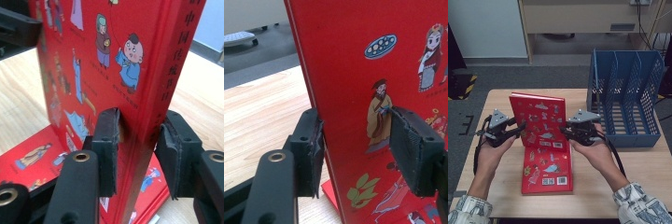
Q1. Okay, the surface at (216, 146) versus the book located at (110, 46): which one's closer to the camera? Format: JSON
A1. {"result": "book located at (110, 46)"}

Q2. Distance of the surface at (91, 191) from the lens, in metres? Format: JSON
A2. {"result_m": 0.052}

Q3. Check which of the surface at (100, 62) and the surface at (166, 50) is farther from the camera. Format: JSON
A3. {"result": "surface at (100, 62)"}

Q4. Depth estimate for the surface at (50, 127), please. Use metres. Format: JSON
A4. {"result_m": 0.274}

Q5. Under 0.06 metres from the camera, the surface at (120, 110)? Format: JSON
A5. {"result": false}

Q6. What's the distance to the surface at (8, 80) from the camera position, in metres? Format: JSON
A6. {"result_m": 0.381}

